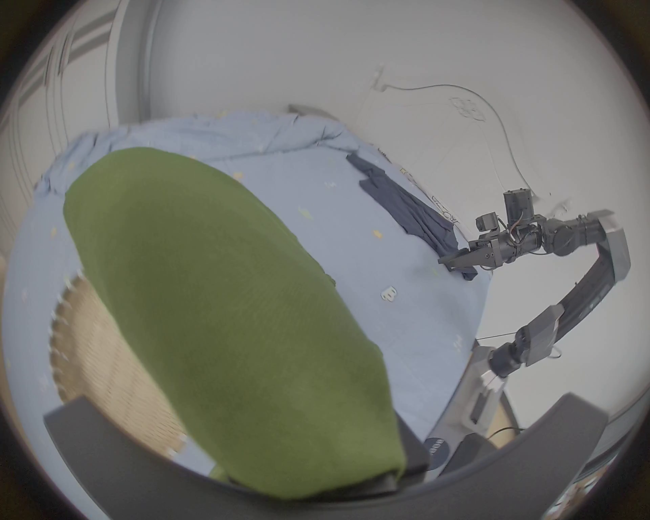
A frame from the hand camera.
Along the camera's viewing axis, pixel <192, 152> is 41.9 centimetres out.
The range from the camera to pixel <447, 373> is 32.6 centimetres.
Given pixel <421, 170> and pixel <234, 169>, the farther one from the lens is pixel <421, 170>.
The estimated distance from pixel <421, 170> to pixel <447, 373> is 106.0 centimetres.
